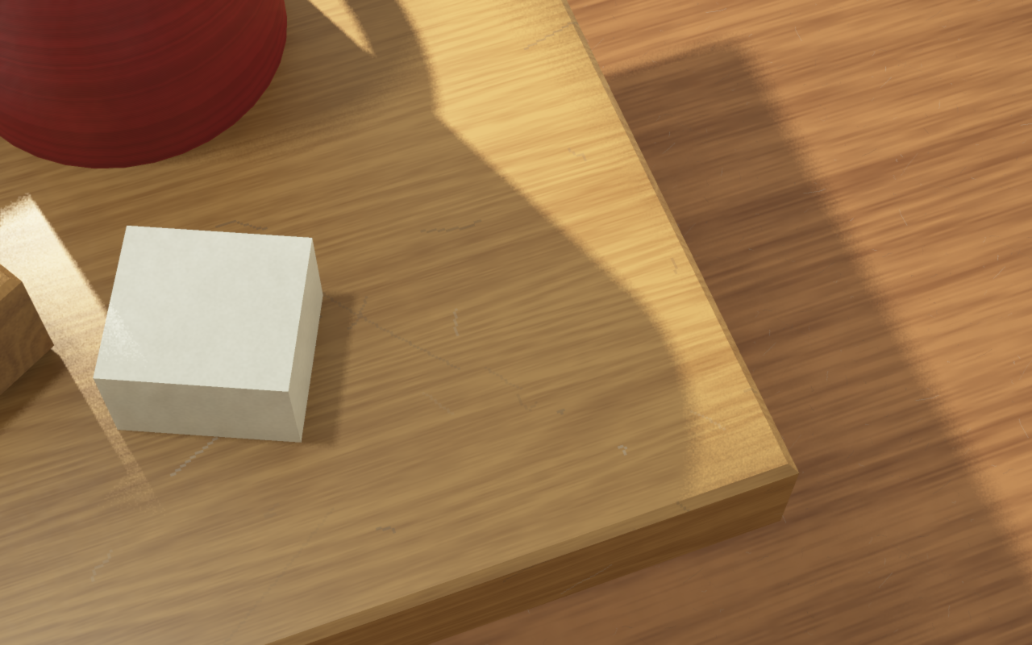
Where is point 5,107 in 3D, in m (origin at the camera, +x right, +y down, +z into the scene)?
(-0.111, -0.047, 0.357)

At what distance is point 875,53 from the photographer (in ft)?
3.920

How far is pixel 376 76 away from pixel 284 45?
0.024m

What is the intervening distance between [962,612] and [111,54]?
77.8 cm

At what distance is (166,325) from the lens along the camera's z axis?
323mm

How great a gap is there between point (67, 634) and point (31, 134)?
113mm

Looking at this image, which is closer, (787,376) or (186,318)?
(186,318)

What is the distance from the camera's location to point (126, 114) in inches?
13.90

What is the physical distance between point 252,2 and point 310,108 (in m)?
0.032

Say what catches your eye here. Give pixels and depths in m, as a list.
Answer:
- block [210,334]: 0.322 m

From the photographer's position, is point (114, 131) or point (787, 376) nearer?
point (114, 131)

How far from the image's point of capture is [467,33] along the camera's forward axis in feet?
1.275

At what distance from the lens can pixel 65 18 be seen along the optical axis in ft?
1.061

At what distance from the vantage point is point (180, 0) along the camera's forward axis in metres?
0.332

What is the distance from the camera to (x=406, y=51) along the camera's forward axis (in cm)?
38.6

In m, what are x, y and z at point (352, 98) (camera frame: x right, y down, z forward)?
(-0.038, -0.052, 0.379)

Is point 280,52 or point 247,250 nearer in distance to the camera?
point 247,250

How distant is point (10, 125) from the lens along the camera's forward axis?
0.363 m
